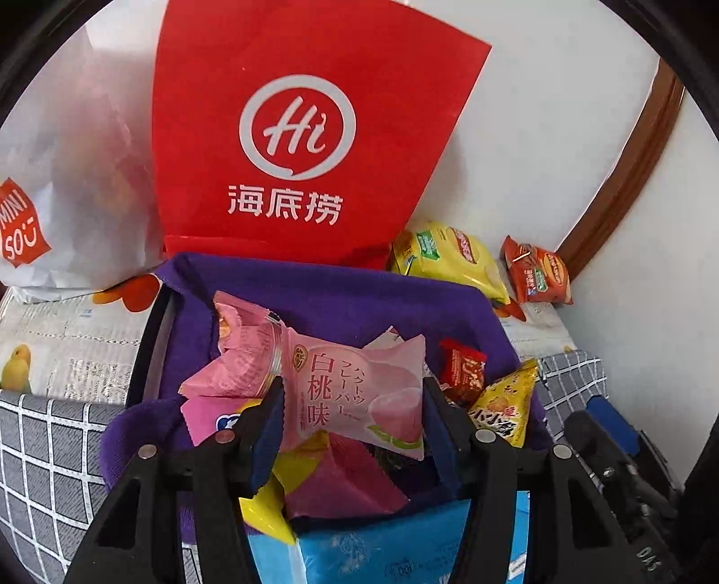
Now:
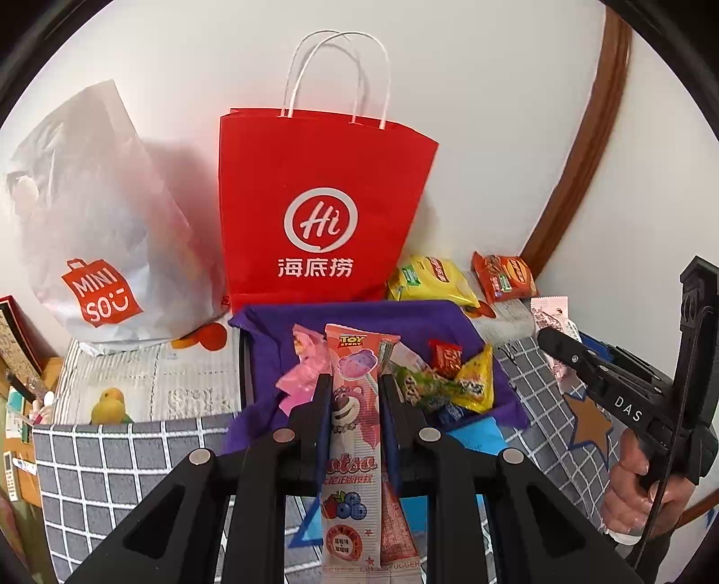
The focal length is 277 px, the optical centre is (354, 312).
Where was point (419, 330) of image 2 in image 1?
[430, 323]
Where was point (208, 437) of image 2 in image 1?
[91, 435]
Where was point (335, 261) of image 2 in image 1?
[315, 197]
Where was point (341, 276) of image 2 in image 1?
[322, 222]
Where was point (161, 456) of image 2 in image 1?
[45, 446]
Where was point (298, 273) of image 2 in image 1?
[256, 210]
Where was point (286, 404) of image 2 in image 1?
[193, 413]
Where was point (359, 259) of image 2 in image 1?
[353, 200]
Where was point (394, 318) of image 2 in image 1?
[395, 299]
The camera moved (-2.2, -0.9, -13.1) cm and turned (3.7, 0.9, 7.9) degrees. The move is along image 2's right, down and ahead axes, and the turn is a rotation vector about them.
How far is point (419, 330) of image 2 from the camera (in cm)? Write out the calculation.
Same point in image 1: (430, 323)
Lens distortion: small
Without the rotation = (430, 323) rotated by (-3.7, -0.9, -7.9) degrees = (428, 331)
Shift in x = 428 - 419 = 9 px, too small to triangulate
Estimated depth: about 41.5 cm
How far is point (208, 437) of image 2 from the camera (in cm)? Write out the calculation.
Same point in image 1: (91, 435)
Lens distortion: too large to triangulate
Estimated depth: about 23.5 cm
